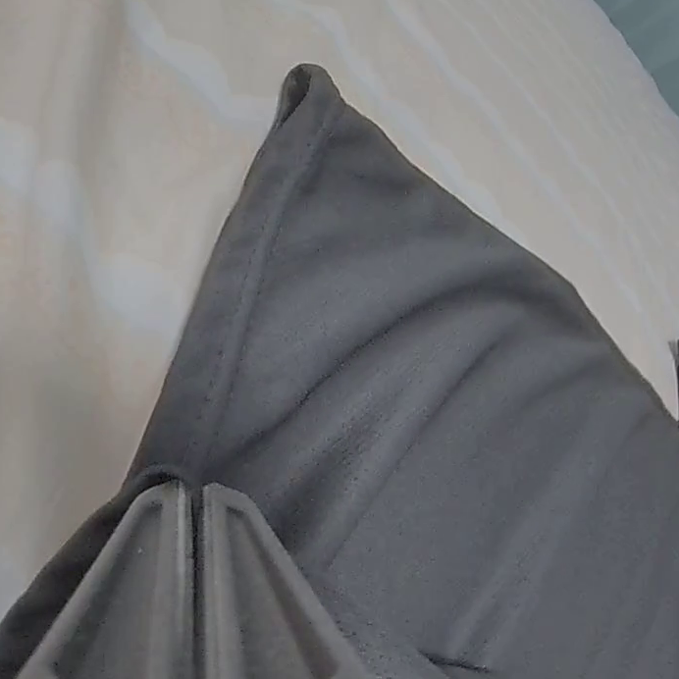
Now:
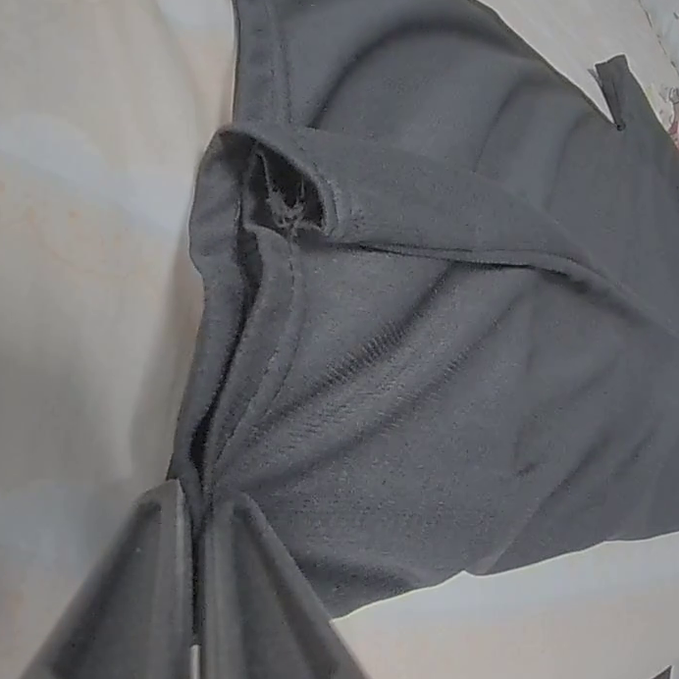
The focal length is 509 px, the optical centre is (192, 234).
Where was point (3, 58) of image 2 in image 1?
out of view
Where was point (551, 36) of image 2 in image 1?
[636, 302]
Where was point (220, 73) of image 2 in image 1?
[136, 405]
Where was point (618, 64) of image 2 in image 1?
out of view
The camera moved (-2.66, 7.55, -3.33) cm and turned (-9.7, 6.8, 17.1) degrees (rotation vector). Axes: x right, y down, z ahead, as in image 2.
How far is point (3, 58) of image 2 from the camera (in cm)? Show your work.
Match in image 1: out of view, so can't triangulate
Depth ~ 12.2 cm
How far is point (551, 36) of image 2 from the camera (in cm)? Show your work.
Match in image 1: (636, 302)
Lens distortion: too large to triangulate
Depth ~ 37.2 cm
